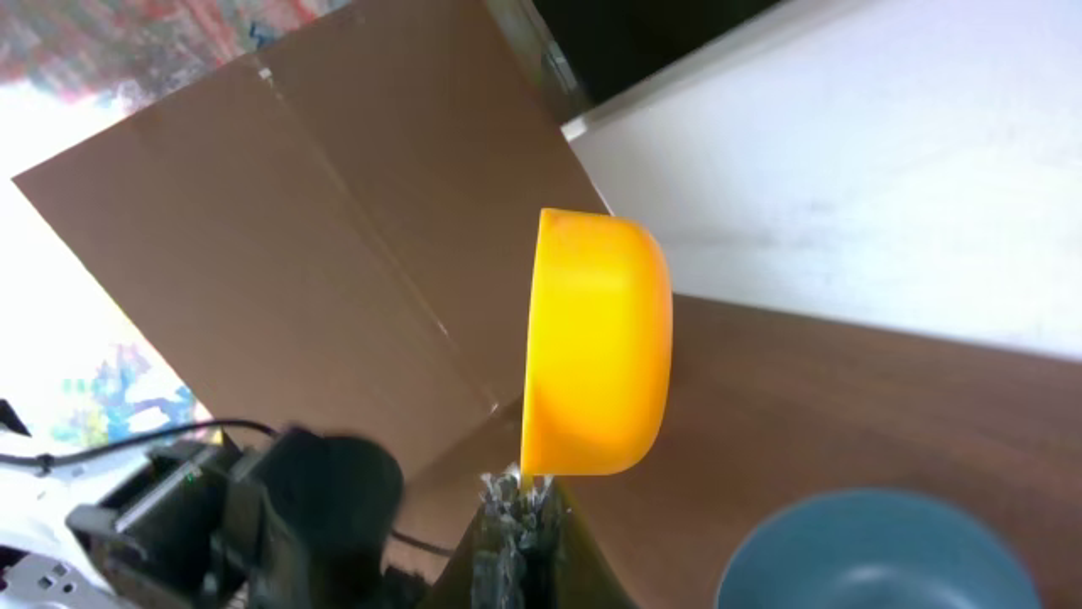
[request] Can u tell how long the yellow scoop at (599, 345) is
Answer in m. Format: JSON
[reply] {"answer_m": 0.049}
